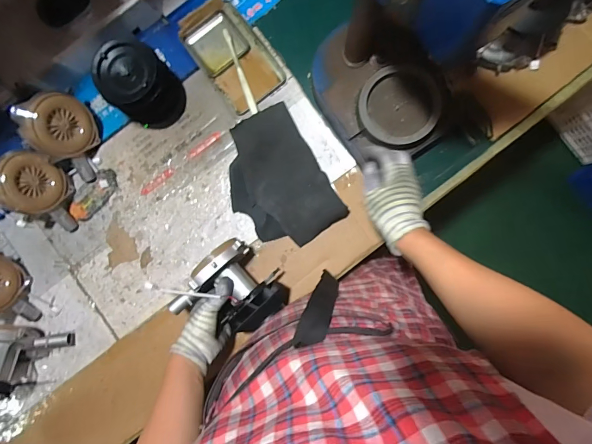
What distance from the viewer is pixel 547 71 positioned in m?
0.622

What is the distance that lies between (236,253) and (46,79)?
0.506 m

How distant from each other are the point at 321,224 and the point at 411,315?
0.220 metres

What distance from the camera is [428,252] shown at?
427mm

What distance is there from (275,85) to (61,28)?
380 mm

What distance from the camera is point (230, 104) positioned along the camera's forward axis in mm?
640

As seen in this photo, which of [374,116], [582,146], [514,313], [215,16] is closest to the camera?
[514,313]

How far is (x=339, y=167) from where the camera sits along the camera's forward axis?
629 millimetres

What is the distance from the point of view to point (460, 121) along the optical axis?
624mm

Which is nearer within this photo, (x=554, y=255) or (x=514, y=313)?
(x=514, y=313)

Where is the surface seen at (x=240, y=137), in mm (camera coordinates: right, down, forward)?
(-99, -151, 612)

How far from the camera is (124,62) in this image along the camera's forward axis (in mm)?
530

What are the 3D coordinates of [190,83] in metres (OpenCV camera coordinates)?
(-0.198, -0.259, 0.640)

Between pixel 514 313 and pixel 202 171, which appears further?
pixel 202 171

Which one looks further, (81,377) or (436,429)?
(81,377)

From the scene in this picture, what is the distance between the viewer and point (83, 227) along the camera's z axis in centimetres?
63.9

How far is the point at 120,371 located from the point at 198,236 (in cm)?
28.7

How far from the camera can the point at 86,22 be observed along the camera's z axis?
1.979 ft

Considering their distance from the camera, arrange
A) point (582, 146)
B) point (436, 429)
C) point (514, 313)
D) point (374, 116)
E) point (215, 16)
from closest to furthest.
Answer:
point (436, 429) → point (514, 313) → point (374, 116) → point (215, 16) → point (582, 146)

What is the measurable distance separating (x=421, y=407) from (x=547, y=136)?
143.7cm

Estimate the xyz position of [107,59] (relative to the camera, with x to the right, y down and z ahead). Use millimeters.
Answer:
(-291, -249, 522)

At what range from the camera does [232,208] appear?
62.9 centimetres

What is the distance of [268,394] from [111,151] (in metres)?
0.571
